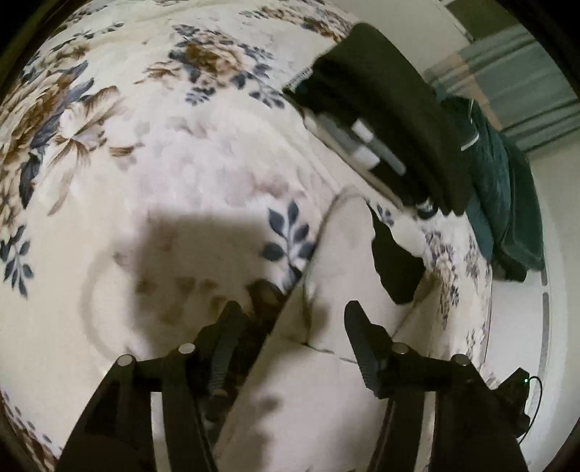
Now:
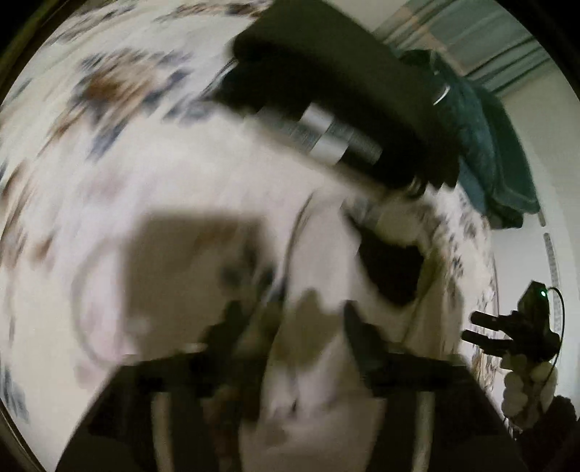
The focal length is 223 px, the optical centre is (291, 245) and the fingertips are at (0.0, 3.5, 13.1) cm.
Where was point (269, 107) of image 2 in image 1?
[327, 114]
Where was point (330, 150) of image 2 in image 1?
[368, 157]
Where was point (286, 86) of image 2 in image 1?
[345, 102]
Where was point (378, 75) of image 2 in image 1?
[415, 110]
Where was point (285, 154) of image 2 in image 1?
[333, 152]
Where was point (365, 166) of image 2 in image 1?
[390, 179]
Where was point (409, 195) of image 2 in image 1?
[421, 214]
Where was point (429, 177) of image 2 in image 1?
[442, 201]
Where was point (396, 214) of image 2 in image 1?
[409, 227]
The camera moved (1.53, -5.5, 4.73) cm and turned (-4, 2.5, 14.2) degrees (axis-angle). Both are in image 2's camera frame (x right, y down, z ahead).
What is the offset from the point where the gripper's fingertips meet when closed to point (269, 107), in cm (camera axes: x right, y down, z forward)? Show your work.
Same point in image 1: (327, 114)
Lens distortion: too large to triangulate
Estimated depth: about 19.8 cm
Right of the camera: about -2.4 cm
Down from the camera: about -14.3 cm
Offset = (right, down, depth) - fingertips = (-2.4, -14.3, 19.8) - (0.0, 3.5, 13.1) = (-2.4, -17.8, 6.7) cm
Would the fingertips close on that exact spot? no
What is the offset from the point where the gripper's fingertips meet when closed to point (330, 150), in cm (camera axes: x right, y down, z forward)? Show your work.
Same point in image 1: (368, 157)
Lens distortion: too large to triangulate
Estimated depth: about 24.1 cm
Right of the camera: about 4.5 cm
Down from the camera: about -11.1 cm
Offset = (right, down, depth) - fingertips = (4.5, -11.1, 24.1) - (0.0, 3.5, 13.1) = (4.5, -14.6, 11.0) cm
Would the fingertips close on that exact spot? no
